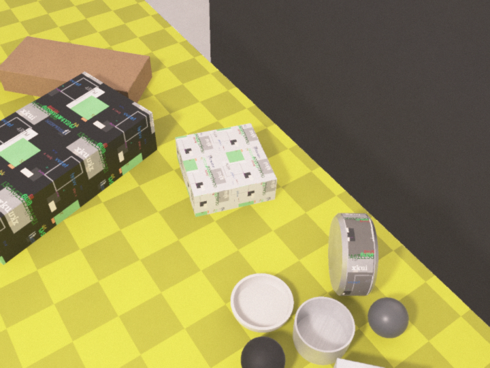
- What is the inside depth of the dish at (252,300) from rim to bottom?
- 1.1 cm.
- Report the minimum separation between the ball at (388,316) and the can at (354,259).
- 0.9 cm.
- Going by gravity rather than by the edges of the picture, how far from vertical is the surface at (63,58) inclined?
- 90°.
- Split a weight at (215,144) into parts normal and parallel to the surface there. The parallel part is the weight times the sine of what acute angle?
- 0°.
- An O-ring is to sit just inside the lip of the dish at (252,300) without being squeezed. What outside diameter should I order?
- 5.9 cm.
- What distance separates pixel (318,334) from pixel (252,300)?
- 7.5 cm.
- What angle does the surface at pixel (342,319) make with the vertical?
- 3°.
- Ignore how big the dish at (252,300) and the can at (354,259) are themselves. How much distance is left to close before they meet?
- 4.3 cm.
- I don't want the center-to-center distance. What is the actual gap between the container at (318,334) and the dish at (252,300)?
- 0.7 cm.
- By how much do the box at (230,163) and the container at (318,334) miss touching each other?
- 15.6 cm.
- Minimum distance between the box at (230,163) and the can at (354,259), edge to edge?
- 8.8 cm.
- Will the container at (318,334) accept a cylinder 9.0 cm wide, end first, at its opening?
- Nope.
